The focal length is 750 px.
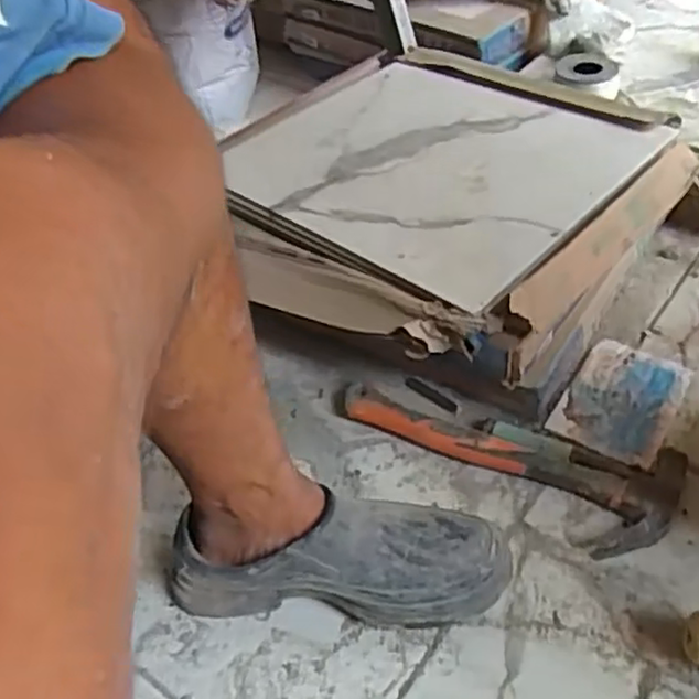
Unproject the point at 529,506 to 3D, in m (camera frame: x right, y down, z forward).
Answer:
(0.166, 0.142, 0.680)

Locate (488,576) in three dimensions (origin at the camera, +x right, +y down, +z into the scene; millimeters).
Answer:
(108, 171, 572)

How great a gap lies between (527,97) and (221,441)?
2.052 feet

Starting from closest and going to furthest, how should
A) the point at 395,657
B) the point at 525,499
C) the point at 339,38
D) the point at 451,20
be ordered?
the point at 395,657 → the point at 525,499 → the point at 451,20 → the point at 339,38

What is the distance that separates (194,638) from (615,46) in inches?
37.50

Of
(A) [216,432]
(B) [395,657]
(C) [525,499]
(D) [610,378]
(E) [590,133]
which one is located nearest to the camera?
(A) [216,432]

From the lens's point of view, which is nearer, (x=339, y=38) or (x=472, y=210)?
(x=472, y=210)

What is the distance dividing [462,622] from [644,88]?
76.2 cm

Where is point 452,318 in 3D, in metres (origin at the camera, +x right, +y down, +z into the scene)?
(0.092, -0.029, 0.653)

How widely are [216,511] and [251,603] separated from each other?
0.294ft

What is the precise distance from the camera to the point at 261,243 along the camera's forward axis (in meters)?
0.795

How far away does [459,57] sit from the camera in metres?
1.010

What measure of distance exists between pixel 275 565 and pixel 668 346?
485mm

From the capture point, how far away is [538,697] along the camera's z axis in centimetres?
56.2

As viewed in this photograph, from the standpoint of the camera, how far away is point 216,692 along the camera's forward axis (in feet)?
1.988

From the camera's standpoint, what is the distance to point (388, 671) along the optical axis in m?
0.595

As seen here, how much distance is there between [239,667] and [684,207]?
73.6 centimetres

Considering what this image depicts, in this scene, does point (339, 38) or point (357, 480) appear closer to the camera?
point (357, 480)

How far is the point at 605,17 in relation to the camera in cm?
105.4

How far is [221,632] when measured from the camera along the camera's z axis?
640 millimetres

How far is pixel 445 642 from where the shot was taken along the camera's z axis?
60.2cm

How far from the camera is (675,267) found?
89.0cm

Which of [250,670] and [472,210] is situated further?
[472,210]
